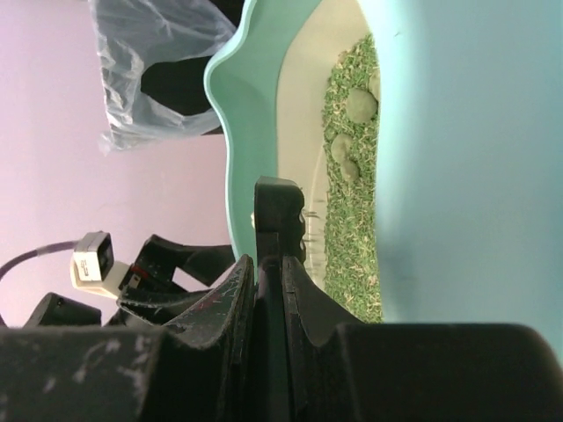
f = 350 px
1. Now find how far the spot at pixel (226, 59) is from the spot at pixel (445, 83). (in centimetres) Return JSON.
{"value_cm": 25.0}
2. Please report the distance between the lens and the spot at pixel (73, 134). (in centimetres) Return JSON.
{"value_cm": 72.0}
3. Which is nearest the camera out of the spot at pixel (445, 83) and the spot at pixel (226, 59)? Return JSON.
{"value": "spot at pixel (445, 83)"}
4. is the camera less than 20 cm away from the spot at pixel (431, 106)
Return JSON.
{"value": true}
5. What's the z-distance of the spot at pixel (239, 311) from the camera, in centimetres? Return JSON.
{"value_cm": 8.8}
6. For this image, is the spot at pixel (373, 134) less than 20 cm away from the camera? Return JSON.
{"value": false}
